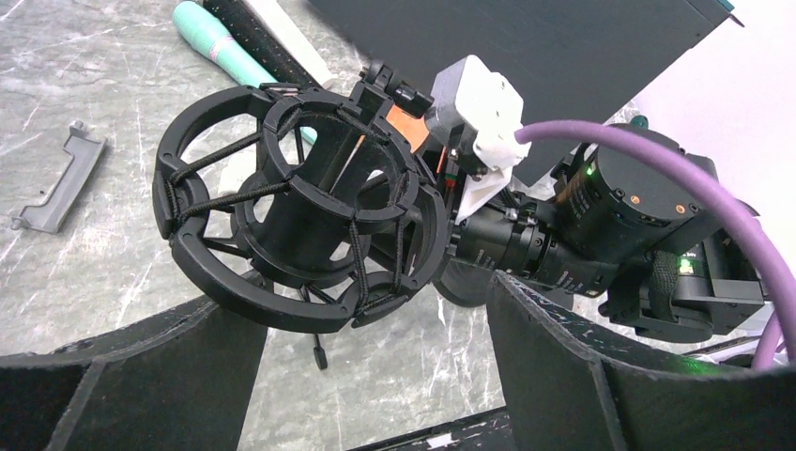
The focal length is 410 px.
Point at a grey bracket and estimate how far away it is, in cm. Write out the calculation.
Position in the image: (42, 216)
Opposite edges: (32, 228), (88, 139)
Size in pixels = sqrt((88 - 32)**2 + (228 - 139)**2) = 105 px
Real size ~ 10.1 cm
Distance = focal length * real size / size in pixels = 410 * 10.1 / 105 = 39.4 cm
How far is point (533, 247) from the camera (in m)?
0.254
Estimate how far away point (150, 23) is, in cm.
48.7
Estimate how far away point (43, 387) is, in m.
0.051
